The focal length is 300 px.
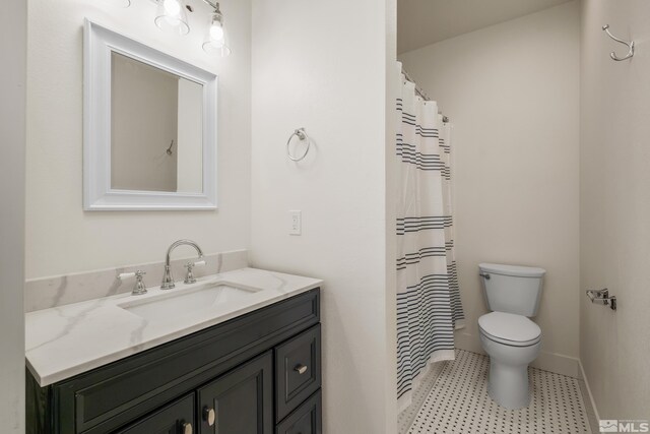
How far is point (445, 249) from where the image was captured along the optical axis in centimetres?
209

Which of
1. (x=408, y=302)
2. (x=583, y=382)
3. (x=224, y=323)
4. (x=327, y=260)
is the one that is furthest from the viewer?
(x=583, y=382)

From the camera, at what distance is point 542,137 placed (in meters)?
2.25

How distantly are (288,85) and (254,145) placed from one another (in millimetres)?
377

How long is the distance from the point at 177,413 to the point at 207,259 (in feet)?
2.49

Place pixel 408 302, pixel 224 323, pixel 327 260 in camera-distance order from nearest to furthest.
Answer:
pixel 224 323 < pixel 327 260 < pixel 408 302

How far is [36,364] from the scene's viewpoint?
0.63m

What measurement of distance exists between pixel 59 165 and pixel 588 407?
2.92m

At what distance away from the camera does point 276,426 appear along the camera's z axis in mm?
1094

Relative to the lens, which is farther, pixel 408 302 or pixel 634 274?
pixel 408 302

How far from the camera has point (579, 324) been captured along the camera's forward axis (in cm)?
216

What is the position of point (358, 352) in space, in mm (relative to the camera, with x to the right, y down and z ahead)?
(144, 589, 1303)

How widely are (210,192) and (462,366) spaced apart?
89.5 inches

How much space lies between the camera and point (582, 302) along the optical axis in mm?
2078

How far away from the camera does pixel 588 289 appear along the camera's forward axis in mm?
1843

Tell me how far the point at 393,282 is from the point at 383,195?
1.25 feet

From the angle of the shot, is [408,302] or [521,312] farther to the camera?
[521,312]

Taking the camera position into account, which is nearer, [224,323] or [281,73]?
[224,323]

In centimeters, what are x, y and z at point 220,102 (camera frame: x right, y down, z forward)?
(-53, -59, 153)

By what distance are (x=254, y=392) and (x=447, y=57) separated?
2.87 meters

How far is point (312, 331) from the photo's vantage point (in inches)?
51.2

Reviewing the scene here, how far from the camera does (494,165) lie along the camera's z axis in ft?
7.95

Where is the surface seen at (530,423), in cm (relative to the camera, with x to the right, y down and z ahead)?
(118, 119, 172)
